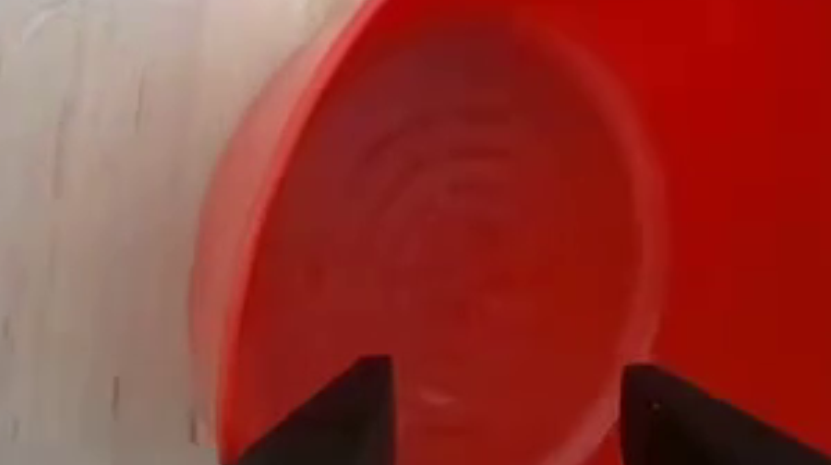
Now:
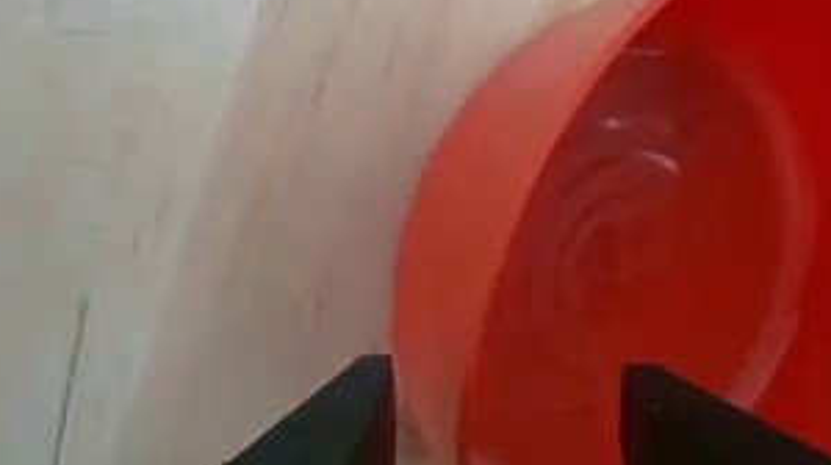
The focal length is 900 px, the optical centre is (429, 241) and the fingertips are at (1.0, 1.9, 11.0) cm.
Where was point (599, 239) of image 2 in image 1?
[433, 252]
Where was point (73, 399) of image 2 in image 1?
out of view
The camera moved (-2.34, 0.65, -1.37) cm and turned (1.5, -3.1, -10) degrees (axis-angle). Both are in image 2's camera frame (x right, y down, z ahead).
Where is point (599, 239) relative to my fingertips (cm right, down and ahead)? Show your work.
Match in image 1: (433, 252)
Lens distortion: small
With the camera's turn undone = (433, 252) rotated by (-1.5, 3.1, 10) degrees = (477, 280)
Shift in x = 477 - 599 = -122 px
Pixels from centre = 477 - 429 = 48 px
Depth = (focal length · move right - pixels from centre · move ahead) / shift = (900 · (-2.34) - 48 · (-1.37)) / (-122) = (-2106 - (-65.76)) / (-122) = -2040.24 / (-122) = 16.7 cm
Right of the camera = (x - centre x) · depth / focal length = (599 - 429) · 16.7 / 900 = 3.2 cm
Down from the camera = (y - centre y) · depth / focal length = (239 - 241) · 16.7 / 900 = 0.0 cm
Offset = (right, down, depth) - fingertips = (3.2, 0.0, 16.7) - (1.0, 1.9, 11.0) = (2.2, -1.9, 5.7) cm
Would the fingertips close on that exact spot? no
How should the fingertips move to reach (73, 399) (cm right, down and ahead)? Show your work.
Match in image 1: out of view, so can't triangulate
Estimated depth ≈ 12.7 cm
Right of the camera = (x - centre x) · depth / focal length = (73 - 429) · 12.7 / 900 = -5.0 cm
Down from the camera = (y - centre y) · depth / focal length = (399 - 241) · 12.7 / 900 = 2.2 cm
Offset = (right, down, depth) - fingertips = (-5.0, 2.2, 12.7) - (1.0, 1.9, 11.0) = (-6.0, 0.3, 1.7) cm
Would the fingertips close on that exact spot? no
